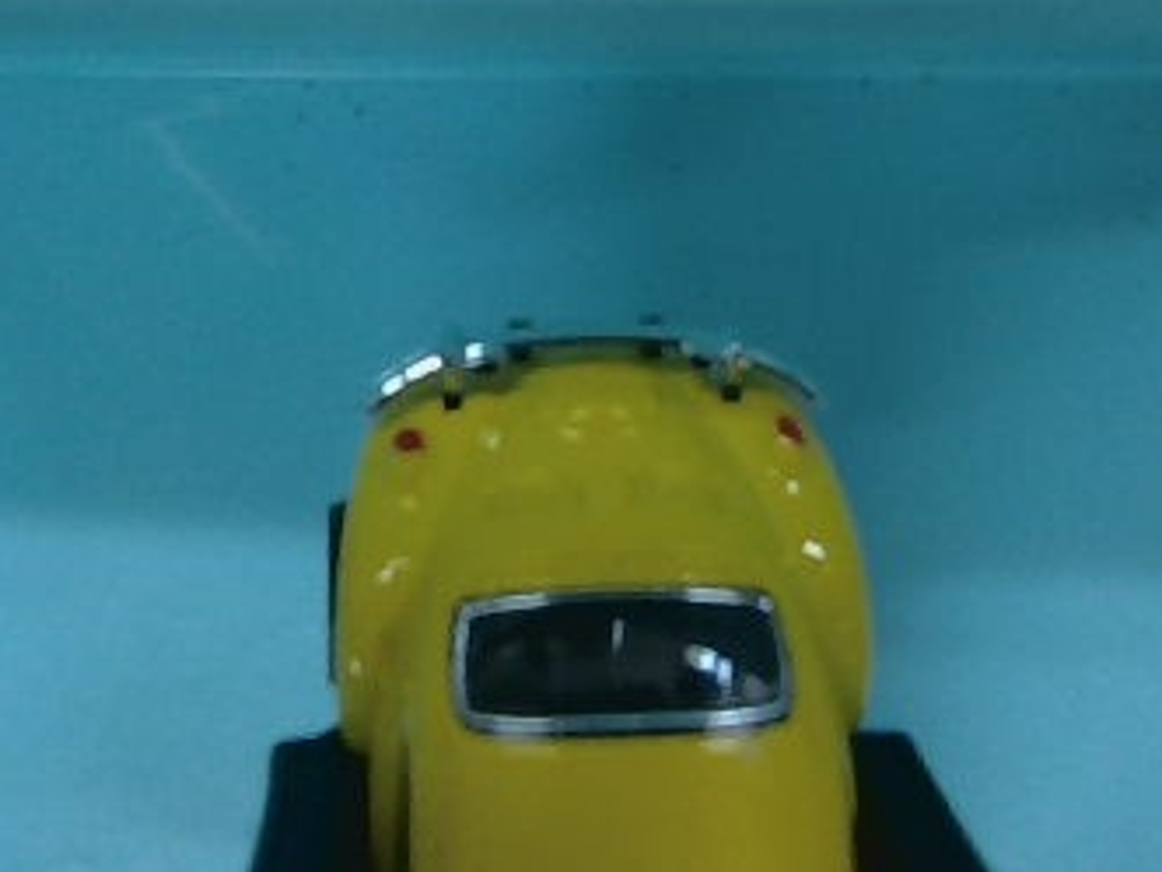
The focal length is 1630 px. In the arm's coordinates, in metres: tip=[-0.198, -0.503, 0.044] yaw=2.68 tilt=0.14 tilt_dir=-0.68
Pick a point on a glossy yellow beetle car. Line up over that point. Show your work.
Glossy yellow beetle car: at (600, 607)
Where the gripper would land: (592, 828)
Offset right in the picture ≈ 0.003 m
Offset up in the picture ≈ 0.028 m
Picture right, in the arm's axes = (cos(yaw), sin(yaw)) = (cos(2.68), sin(2.68)) = (-0.895, 0.445)
Picture up, in the arm's axes = (-sin(yaw), cos(yaw)) = (-0.445, -0.895)
Move = offset right * picture right + offset up * picture up = 0.003 * (-0.895, 0.445) + 0.028 * (-0.445, -0.895) = (-0.015, -0.024) m
New position = tip + move = (-0.198, -0.503) + (-0.015, -0.024) = (-0.213, -0.527) m
Length of the move = sqrt((-0.015)^2 + (-0.024)^2) = 0.028 m
Lined up already (within 0.02 m)? 0.028 >= 0.02, so no
